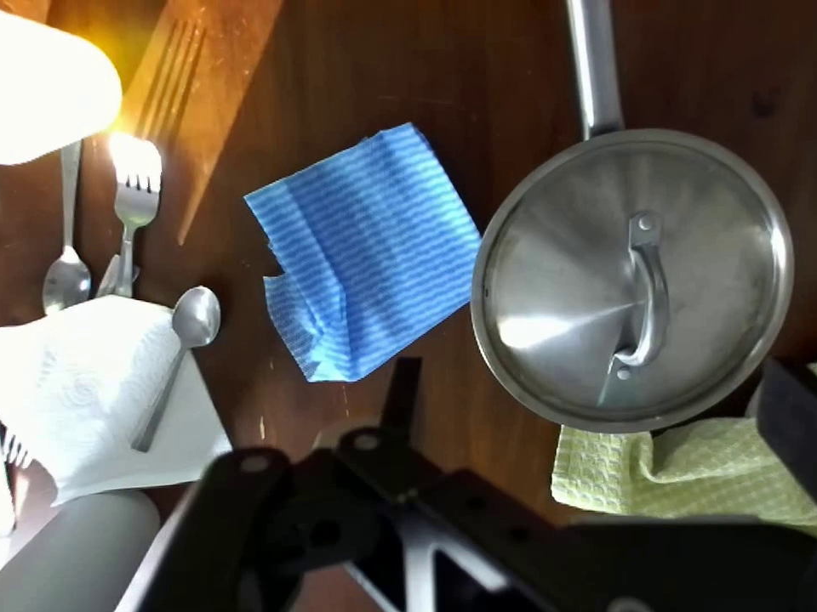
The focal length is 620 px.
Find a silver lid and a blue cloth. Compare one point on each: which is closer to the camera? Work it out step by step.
Silver lid: at (557, 281), depth ≈ 37.4 cm
Blue cloth: at (374, 256), depth ≈ 43.6 cm
Comparison: 37.4 < 43.6
Closer: silver lid
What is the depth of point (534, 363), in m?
0.399
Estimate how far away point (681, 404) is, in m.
0.405
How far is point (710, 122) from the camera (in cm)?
42.8
